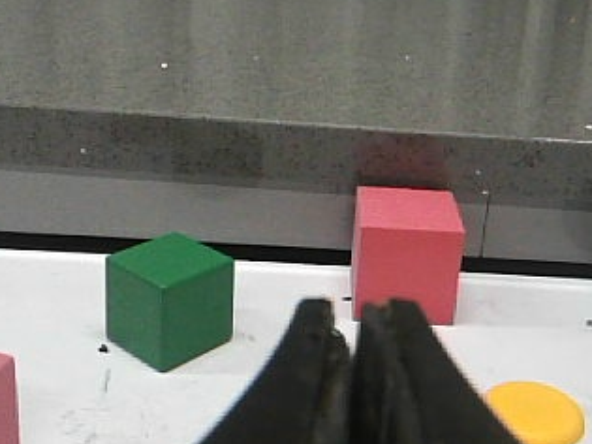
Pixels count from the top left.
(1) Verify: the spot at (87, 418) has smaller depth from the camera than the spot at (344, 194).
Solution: yes
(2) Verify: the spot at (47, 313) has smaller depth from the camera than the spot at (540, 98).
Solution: yes
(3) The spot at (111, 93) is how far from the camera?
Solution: 0.596 m
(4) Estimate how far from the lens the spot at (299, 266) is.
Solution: 0.595 m
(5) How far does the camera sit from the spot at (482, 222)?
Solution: 0.594 m
